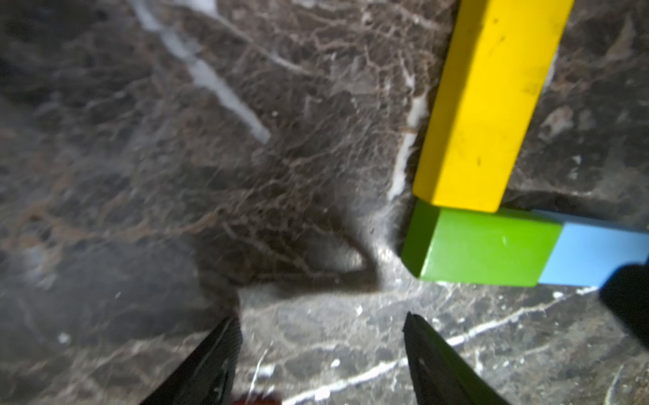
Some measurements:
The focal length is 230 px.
1. What's the depth of the long yellow block located at (508, 32) in this frame? Measure in m.
Around 0.070 meters.
2. For the next grasp on the long yellow block located at (508, 32), shift left or shift right?
Right.
3. What does the arm have to do, in the gripper's frame, to bring its fingertips to the green block located at (460, 246)? Measure in m.
Right: 0.055 meters; up: 0.032 meters; forward: 0.008 meters.
4. In the robot's wrist image, does the tool tip move up or down to aim at the long yellow block located at (508, 32)?
Up.
